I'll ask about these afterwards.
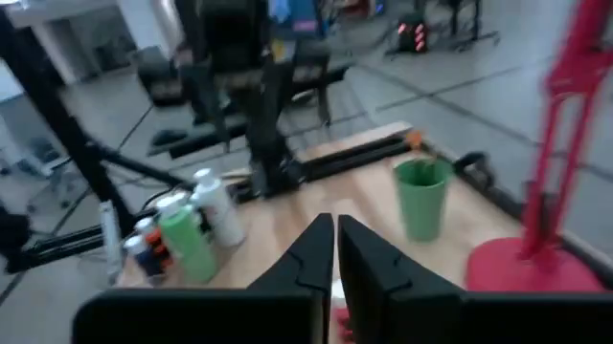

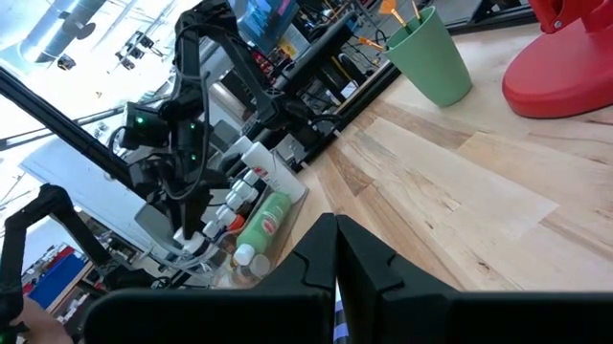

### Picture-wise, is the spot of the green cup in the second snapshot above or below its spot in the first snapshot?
above

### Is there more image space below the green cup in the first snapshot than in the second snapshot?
no

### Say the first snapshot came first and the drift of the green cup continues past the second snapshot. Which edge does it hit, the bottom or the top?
the top

